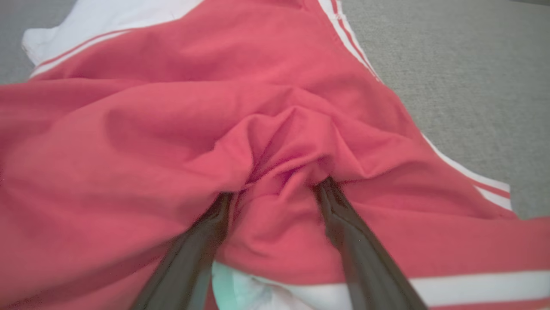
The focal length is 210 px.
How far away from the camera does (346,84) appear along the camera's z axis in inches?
3.99

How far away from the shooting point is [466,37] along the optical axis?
0.17 metres

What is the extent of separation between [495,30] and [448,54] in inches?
3.12

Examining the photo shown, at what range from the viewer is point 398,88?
0.459 feet

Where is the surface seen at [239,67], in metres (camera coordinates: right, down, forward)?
(-0.018, -0.049, 0.107)

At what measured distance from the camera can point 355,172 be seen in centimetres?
8.7

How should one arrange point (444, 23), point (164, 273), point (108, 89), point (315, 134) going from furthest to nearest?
point (444, 23) > point (108, 89) > point (315, 134) > point (164, 273)

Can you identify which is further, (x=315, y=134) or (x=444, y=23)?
(x=444, y=23)

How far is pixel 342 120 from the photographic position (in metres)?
0.09

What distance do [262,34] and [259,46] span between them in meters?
0.01

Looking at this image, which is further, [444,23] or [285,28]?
[444,23]

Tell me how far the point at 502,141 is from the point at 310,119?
0.474ft

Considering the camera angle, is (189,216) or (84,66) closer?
(189,216)

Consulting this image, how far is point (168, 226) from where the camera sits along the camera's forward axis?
7.4cm

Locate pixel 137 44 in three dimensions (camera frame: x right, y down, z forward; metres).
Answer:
(-0.074, -0.064, 0.110)

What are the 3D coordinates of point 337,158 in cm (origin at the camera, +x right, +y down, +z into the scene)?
(2.6, -0.2, 8.7)

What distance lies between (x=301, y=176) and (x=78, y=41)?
0.628ft

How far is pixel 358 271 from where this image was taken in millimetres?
66

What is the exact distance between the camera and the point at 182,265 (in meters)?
0.06

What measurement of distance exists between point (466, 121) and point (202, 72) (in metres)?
0.17

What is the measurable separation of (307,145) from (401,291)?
0.05m

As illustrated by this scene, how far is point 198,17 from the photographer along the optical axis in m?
0.11

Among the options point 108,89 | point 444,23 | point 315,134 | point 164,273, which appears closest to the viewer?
point 164,273
